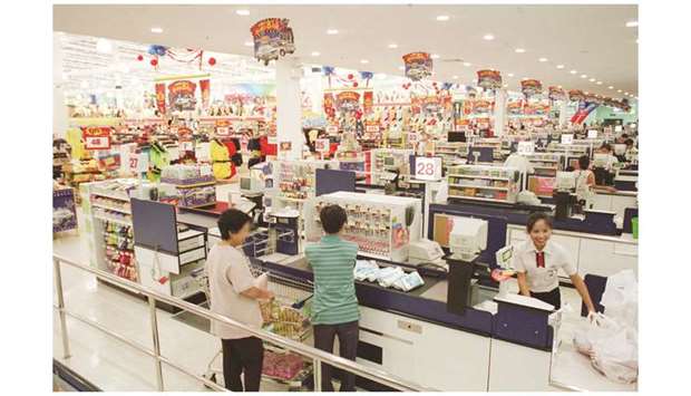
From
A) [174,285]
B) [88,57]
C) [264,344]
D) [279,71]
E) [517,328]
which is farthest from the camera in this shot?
[88,57]

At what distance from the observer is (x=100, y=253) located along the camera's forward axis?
6688 millimetres

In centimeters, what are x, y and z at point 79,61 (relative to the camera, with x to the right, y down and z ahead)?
(-1301, -666, 2288)

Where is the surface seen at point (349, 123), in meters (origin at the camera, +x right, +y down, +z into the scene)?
(0.22, -4.21, 26.36)

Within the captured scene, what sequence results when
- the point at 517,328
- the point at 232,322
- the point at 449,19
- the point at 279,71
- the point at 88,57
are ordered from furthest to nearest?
1. the point at 88,57
2. the point at 279,71
3. the point at 449,19
4. the point at 517,328
5. the point at 232,322

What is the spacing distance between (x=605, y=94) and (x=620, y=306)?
30.5 metres

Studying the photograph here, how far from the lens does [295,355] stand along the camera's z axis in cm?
402

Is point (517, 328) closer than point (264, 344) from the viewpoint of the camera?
Yes

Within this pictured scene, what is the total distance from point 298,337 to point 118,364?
2021 mm

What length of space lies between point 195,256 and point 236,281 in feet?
9.34

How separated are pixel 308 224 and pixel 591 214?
4.28m

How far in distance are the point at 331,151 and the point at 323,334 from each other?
14.4 meters

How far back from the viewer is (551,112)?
35000 millimetres

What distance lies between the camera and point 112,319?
18.2ft

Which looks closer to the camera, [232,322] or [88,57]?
[232,322]

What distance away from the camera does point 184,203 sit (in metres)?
7.53

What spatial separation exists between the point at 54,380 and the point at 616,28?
1013 cm

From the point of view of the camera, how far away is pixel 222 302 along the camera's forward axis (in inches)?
125

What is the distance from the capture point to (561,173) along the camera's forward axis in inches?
285

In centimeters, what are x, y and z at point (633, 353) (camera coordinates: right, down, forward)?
(181, 98, 294)

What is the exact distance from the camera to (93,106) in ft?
99.5

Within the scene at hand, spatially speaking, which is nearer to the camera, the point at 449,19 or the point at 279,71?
the point at 449,19

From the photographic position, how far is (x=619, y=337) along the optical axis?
3.05 m
